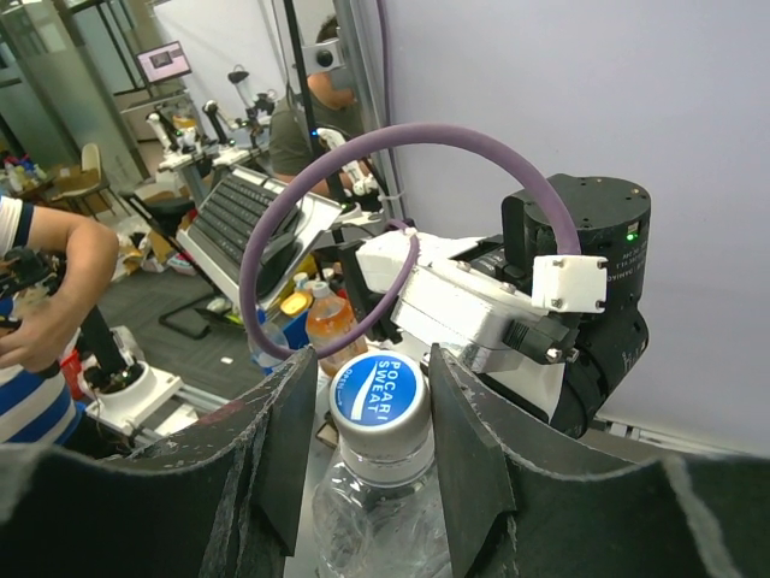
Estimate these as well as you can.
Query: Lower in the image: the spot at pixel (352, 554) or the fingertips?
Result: the spot at pixel (352, 554)
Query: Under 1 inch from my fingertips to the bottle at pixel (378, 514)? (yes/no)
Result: no
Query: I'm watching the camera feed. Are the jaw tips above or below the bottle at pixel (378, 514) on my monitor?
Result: above
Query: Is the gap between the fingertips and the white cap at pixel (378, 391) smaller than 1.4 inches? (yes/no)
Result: yes
